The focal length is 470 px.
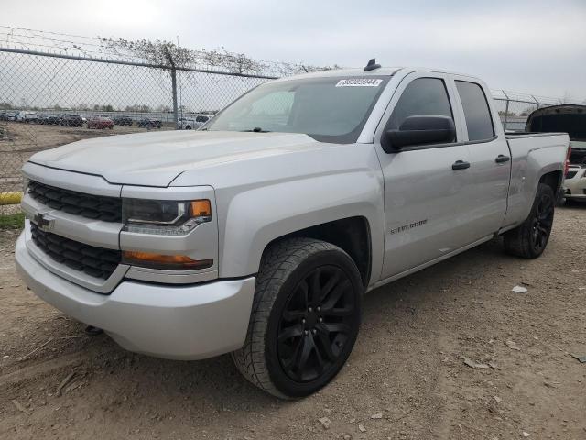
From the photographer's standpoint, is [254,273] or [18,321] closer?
[254,273]

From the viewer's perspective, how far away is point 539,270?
4.81m

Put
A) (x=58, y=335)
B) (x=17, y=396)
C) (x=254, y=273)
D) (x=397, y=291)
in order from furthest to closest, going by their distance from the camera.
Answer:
1. (x=397, y=291)
2. (x=58, y=335)
3. (x=17, y=396)
4. (x=254, y=273)

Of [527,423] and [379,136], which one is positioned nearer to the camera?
[527,423]

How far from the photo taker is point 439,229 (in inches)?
134

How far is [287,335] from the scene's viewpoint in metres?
2.41

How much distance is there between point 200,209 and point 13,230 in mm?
4478

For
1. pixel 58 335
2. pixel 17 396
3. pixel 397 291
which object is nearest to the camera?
pixel 17 396

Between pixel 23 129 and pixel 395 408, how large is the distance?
781cm

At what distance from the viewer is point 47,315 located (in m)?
3.46

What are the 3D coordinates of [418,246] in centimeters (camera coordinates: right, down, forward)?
(86, 18, 324)

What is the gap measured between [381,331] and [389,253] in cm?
71

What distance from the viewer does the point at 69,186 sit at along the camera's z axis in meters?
2.25

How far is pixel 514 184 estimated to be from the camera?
4336mm

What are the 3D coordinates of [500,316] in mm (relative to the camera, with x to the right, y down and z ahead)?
(1618, 754, 3697)

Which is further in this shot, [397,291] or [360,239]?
[397,291]

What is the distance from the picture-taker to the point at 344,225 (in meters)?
2.81

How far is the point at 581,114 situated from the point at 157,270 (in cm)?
853

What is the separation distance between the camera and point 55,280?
2.39 meters

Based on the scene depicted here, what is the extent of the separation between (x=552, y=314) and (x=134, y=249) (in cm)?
330

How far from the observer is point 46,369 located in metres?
2.79

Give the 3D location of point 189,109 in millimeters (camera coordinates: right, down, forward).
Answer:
(-1549, -1645, 7066)

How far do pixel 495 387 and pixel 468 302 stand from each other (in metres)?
1.29
